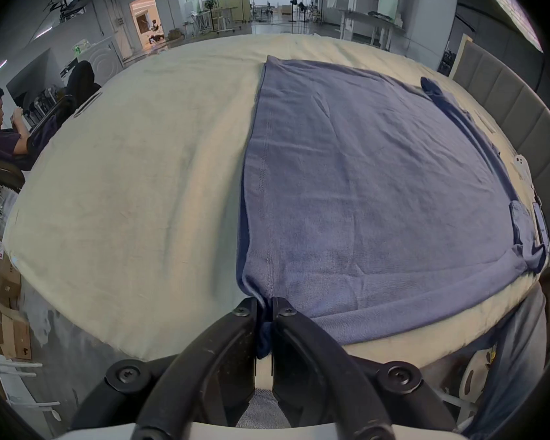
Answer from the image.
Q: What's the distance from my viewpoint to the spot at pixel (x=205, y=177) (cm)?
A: 17.3 cm.
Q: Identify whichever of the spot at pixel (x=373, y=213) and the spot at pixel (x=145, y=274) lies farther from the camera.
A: The spot at pixel (x=373, y=213) is farther.
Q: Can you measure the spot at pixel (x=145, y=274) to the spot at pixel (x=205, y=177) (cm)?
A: It comes to 10.8 cm.
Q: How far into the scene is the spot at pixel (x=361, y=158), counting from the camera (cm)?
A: About 18.8 cm from the camera.
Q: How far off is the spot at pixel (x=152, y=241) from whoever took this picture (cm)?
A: I'd say 14.5 cm.
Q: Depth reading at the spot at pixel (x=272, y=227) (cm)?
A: That's 15.2 cm.
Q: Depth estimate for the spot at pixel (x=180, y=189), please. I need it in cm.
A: The spot at pixel (x=180, y=189) sits about 16.7 cm away.
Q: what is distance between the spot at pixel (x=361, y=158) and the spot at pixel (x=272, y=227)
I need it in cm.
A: Approximately 13.0 cm.
